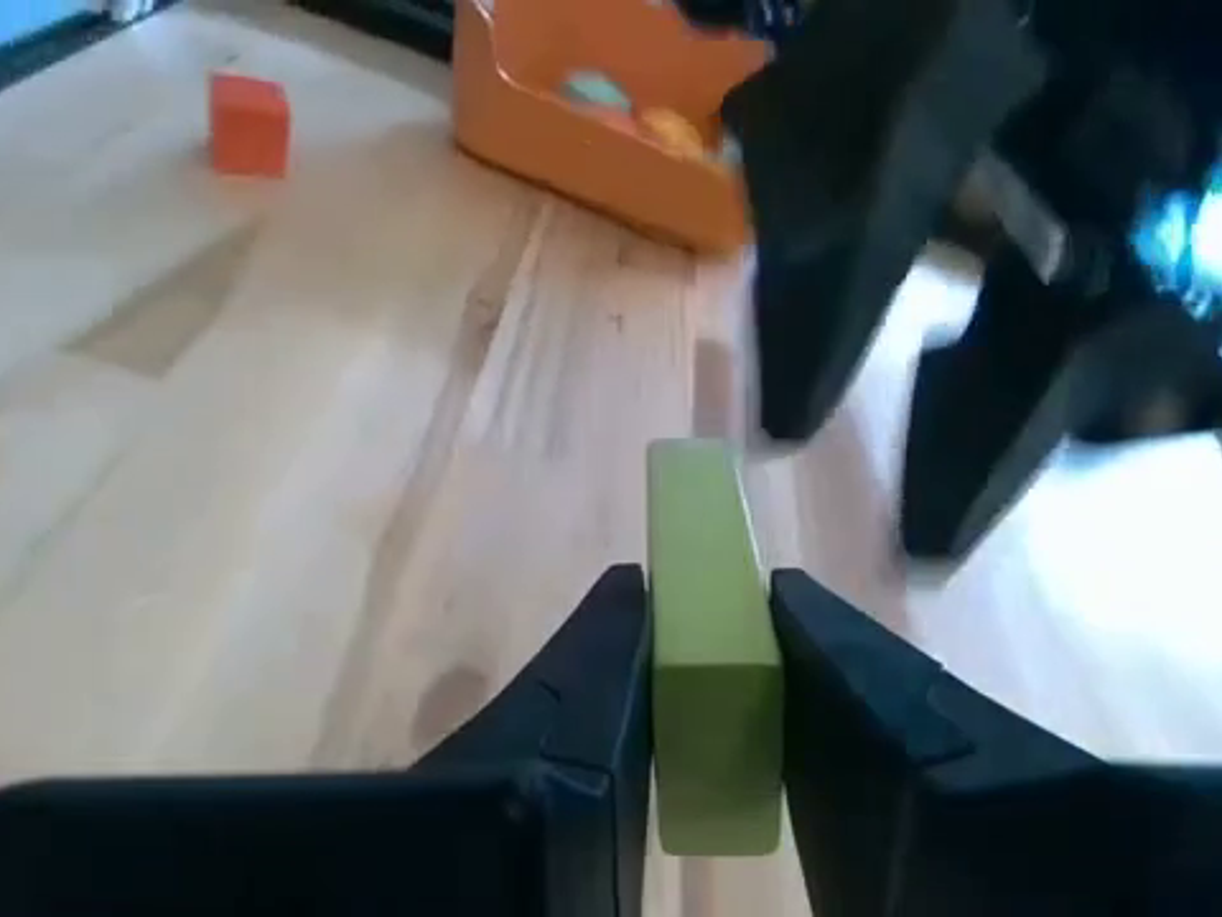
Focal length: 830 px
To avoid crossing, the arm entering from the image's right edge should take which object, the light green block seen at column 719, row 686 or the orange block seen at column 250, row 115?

The light green block

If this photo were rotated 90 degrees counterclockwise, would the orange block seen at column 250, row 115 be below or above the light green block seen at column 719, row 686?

Below

